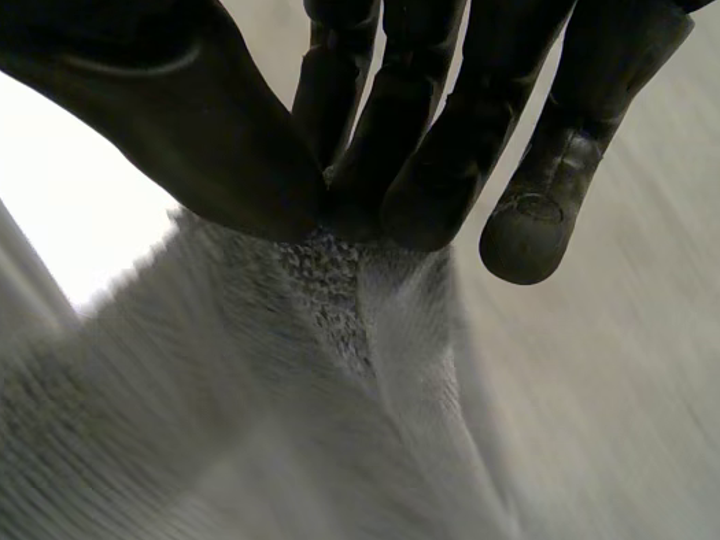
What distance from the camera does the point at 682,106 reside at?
508 mm

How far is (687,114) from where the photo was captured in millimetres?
508

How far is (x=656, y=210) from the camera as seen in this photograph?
530 mm

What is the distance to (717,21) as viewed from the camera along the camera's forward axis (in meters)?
0.489

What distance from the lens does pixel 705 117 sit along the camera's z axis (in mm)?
505

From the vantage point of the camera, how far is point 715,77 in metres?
0.497

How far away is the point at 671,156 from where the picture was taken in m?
0.518
